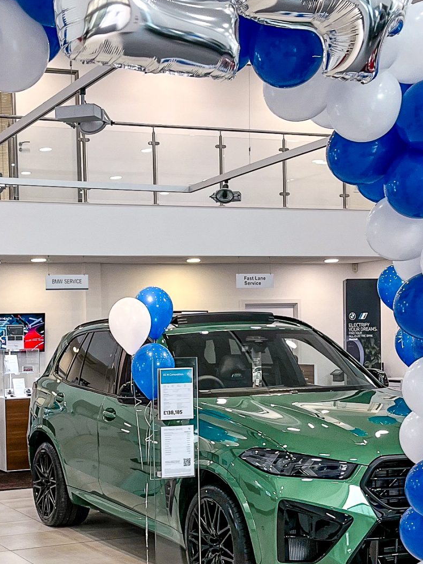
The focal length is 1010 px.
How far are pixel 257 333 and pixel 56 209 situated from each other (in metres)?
5.94

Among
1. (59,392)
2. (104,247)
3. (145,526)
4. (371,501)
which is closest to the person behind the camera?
(371,501)

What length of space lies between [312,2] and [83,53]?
55 centimetres

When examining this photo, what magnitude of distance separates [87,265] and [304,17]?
11840 mm

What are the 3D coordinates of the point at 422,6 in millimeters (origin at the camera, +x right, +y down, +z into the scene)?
(547, -718, 2805)

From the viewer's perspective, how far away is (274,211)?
13329 millimetres

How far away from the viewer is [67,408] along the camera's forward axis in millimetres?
7045

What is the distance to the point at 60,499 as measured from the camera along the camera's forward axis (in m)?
7.68

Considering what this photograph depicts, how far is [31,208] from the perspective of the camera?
464 inches

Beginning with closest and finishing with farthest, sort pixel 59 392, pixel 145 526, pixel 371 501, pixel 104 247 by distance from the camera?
1. pixel 371 501
2. pixel 145 526
3. pixel 59 392
4. pixel 104 247

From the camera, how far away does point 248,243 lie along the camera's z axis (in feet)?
42.7

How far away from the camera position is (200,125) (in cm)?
1495

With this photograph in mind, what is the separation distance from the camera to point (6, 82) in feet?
7.77

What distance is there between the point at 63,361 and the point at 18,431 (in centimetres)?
440

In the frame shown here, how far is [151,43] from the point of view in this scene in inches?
89.4

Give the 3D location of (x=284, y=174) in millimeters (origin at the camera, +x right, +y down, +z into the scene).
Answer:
(939, -1390, 13661)

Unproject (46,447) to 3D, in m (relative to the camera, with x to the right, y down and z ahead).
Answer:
(-1.27, 1.27, 7.64)

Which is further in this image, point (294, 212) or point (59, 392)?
point (294, 212)

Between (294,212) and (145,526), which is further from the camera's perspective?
(294,212)

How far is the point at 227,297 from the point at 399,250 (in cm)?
1214

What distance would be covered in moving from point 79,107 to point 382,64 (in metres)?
5.98

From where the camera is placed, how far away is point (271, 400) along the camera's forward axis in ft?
18.4
